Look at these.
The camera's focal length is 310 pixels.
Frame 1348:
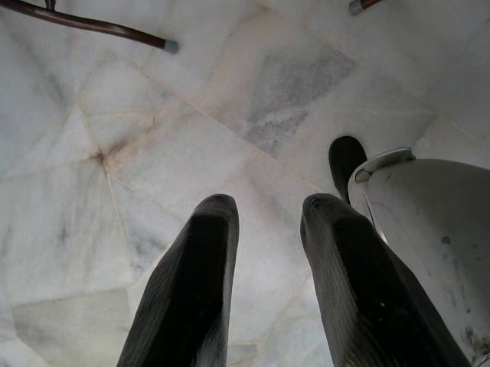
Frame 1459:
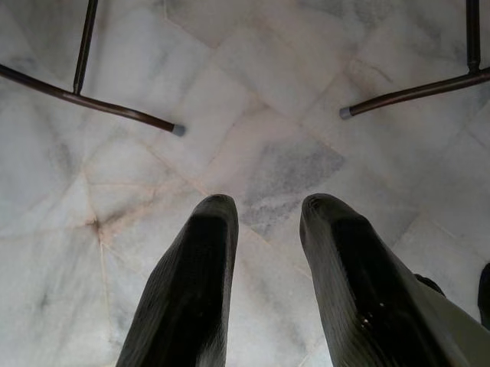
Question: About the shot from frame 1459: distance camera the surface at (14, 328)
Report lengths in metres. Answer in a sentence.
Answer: The camera sees the surface at (14, 328) at a depth of 0.754 m.

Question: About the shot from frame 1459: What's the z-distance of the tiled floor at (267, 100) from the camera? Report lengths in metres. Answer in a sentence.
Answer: The distance between the lens and the tiled floor at (267, 100) is 0.747 m.

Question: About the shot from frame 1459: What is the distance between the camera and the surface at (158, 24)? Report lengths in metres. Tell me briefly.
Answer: The surface at (158, 24) is at a depth of 0.843 m.

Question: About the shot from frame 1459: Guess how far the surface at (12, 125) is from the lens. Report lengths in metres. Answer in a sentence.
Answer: The camera sees the surface at (12, 125) at a depth of 0.860 m.

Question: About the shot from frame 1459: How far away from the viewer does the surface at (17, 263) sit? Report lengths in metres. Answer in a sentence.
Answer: The z-distance from the camera to the surface at (17, 263) is 0.784 m.

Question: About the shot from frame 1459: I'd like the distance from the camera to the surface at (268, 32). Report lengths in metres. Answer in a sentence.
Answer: The surface at (268, 32) appears at a camera distance of 0.796 m.

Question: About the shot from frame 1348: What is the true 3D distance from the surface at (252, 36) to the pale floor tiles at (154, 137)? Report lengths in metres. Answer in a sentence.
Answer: Taking depth into account, the surface at (252, 36) and the pale floor tiles at (154, 137) are 0.313 m apart.

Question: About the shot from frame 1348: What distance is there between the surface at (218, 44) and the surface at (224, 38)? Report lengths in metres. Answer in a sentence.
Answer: A straight line from the surface at (218, 44) to the surface at (224, 38) would be 0.018 m long.

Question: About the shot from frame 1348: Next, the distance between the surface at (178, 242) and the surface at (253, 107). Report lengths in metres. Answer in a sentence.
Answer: The surface at (178, 242) and the surface at (253, 107) sit about 0.622 m from each other.

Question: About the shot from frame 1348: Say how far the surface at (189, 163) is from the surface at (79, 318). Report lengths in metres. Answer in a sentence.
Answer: The direct distance between the surface at (189, 163) and the surface at (79, 318) works out to 0.508 m.

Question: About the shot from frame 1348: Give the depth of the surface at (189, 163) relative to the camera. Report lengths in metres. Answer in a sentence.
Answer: The estimated depth of the surface at (189, 163) from the camera is 0.699 m.

